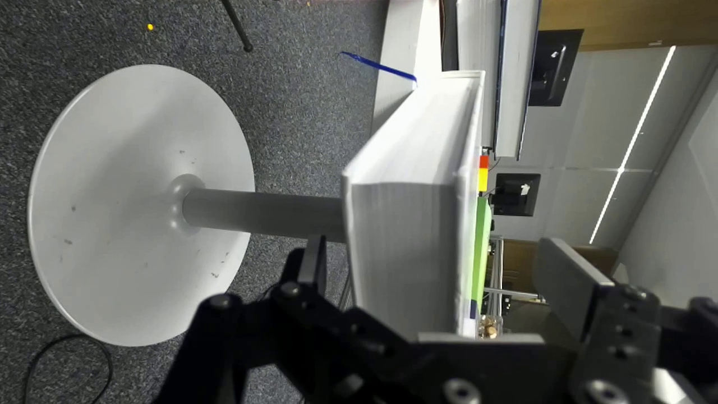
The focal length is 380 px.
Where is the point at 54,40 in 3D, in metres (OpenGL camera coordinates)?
(-0.554, 0.300, -0.713)

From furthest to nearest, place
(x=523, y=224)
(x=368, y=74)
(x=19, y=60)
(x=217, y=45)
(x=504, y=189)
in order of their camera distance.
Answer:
(x=523, y=224), (x=504, y=189), (x=368, y=74), (x=217, y=45), (x=19, y=60)

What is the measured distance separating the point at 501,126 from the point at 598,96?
14.855 ft

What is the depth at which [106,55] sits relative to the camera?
807 mm

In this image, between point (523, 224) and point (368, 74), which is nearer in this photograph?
point (368, 74)

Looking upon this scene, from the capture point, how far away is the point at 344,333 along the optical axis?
9.1 centimetres

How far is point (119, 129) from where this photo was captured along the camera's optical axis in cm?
83.2

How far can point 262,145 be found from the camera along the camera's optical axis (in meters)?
1.373

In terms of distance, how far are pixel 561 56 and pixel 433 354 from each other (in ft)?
9.634

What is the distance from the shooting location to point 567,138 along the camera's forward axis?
4.589 metres

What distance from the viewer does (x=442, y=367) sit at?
0.079 m

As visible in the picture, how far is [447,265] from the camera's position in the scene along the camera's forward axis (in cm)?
12.1

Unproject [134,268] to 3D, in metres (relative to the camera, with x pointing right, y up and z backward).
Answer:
(-0.504, -0.154, -0.884)

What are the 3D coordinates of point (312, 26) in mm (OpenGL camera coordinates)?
(-180, 773, -1697)

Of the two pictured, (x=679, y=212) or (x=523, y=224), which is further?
(x=523, y=224)

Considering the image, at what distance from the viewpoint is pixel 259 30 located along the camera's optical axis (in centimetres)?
132.8

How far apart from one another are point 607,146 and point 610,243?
161.1cm

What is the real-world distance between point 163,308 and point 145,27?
0.681 metres

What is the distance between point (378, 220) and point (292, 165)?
1.508 m

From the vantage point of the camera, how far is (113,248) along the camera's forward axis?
32.79 inches

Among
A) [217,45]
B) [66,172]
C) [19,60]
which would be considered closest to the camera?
[19,60]

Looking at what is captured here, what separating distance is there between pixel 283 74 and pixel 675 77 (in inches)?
169.96

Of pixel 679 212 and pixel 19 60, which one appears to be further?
pixel 679 212
